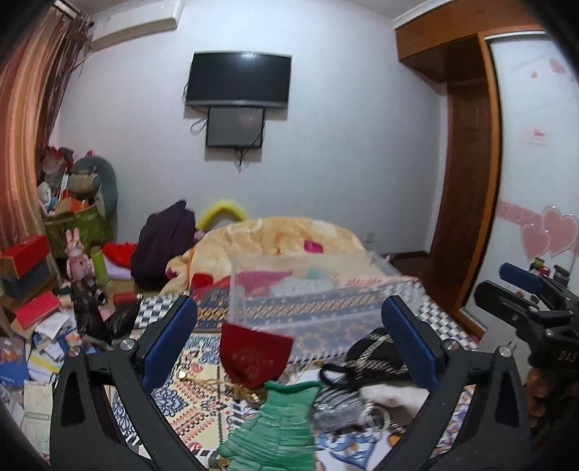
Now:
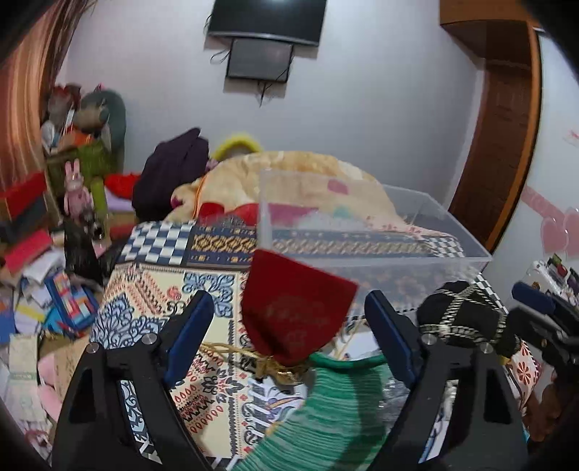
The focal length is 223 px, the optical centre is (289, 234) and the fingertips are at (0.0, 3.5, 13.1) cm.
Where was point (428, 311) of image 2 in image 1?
[353, 351]
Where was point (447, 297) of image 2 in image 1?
[370, 340]
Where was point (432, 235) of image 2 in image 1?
[389, 283]
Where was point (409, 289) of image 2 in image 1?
[356, 334]
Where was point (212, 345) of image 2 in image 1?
[206, 381]
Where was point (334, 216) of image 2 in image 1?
[304, 278]
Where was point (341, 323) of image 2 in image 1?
[286, 362]
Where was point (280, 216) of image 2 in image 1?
[258, 284]
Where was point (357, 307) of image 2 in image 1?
[308, 351]
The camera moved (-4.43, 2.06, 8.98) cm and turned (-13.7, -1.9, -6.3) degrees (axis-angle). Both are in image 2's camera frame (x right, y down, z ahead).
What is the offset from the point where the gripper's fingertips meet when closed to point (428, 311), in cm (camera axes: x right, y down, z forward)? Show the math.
In image 1: (353, 351)
Lens distortion: too large to triangulate
Depth ≈ 14.1 cm
Right of the camera ≈ 10.8 cm
Down from the camera ≈ 6.0 cm
From the fingertips = (right, down, depth) - fingertips = (10.8, 6.0, 14.1) - (0.0, 3.5, 13.1) = (10.8, 2.5, 1.0) cm
Between the fingers? no
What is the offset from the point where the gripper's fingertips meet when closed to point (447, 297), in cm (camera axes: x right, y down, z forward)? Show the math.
In image 1: (370, 340)
Lens distortion: too large to triangulate
Depth ≈ 14.7 cm
Right of the camera ≈ 13.2 cm
Down from the camera ≈ 5.3 cm
From the fingertips = (right, down, depth) - fingertips = (13.2, 5.3, 14.7) - (0.0, 3.5, 13.1) = (13.2, 1.8, 1.6) cm
Between the fingers? no
